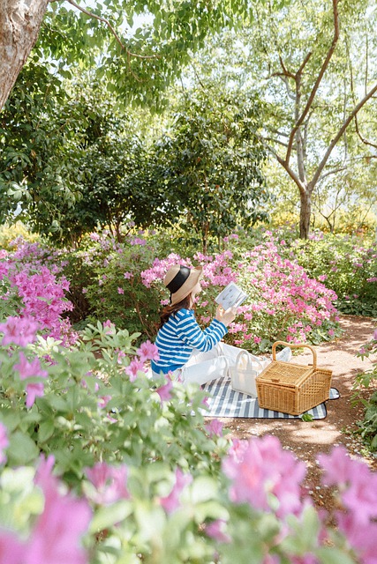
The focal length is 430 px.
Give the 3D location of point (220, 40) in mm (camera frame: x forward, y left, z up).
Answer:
(9523, -708, 5379)

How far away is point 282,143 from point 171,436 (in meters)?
9.91

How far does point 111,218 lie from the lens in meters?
8.12

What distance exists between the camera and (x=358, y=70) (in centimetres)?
1023

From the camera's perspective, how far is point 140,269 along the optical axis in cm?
576

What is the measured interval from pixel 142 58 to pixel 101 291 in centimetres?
300

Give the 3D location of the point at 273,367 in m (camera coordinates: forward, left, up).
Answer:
(4.01, -0.79, -0.81)

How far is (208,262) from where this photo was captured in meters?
6.37

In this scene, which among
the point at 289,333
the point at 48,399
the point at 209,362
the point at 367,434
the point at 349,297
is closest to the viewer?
the point at 48,399

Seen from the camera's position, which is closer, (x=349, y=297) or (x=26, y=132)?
(x=26, y=132)

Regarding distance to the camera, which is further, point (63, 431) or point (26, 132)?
point (26, 132)

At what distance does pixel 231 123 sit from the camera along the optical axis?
6531 millimetres

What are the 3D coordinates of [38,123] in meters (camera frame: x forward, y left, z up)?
(4.83, 1.69, 1.79)

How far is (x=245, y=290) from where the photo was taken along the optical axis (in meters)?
5.64

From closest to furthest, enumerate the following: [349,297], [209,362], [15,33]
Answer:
1. [15,33]
2. [209,362]
3. [349,297]

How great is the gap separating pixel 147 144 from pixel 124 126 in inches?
34.4

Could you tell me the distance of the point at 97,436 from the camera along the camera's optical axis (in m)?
0.98

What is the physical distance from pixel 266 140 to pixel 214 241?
3406 millimetres

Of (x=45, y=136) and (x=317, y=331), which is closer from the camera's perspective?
(x=45, y=136)

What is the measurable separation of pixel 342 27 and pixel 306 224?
156 inches

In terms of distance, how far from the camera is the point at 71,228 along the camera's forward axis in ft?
26.3

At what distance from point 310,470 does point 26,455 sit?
8.54ft

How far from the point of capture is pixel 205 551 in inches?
23.5
